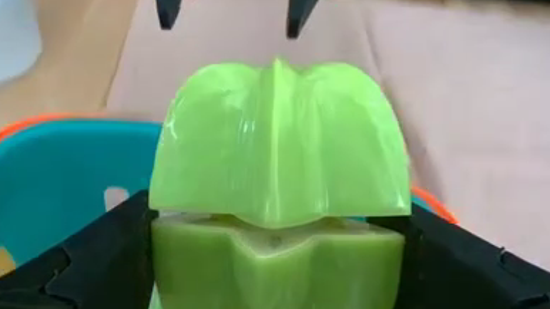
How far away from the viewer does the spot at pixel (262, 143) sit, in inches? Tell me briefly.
It's about 3.6 inches away.
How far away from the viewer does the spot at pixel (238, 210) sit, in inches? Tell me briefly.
It's about 3.6 inches away.
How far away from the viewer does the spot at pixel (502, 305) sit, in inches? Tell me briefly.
It's about 2.6 inches away.
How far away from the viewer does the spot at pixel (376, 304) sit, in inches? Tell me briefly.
It's about 3.8 inches away.
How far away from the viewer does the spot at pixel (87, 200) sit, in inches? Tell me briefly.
It's about 8.7 inches away.
